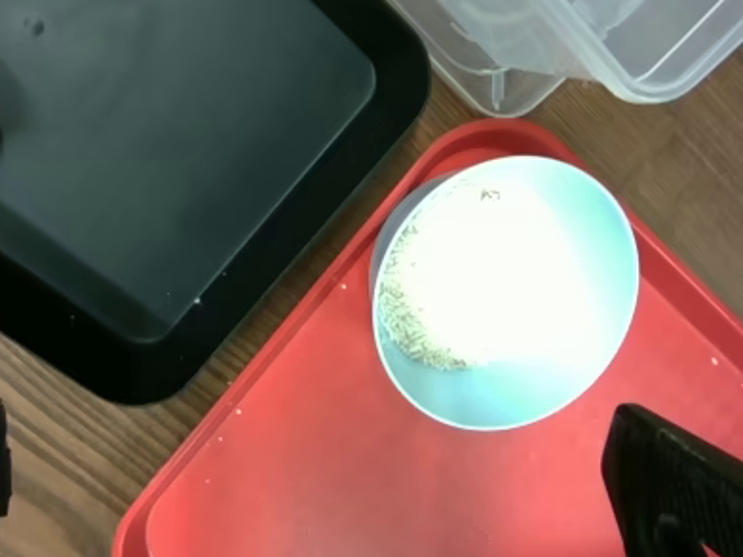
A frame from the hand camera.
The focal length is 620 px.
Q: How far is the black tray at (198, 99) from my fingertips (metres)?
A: 0.190
